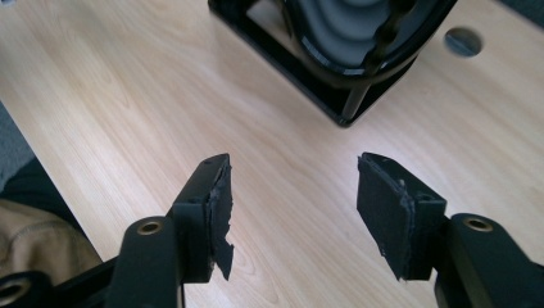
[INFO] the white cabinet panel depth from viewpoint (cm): no white cabinet panel in view
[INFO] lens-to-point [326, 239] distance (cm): 30.0
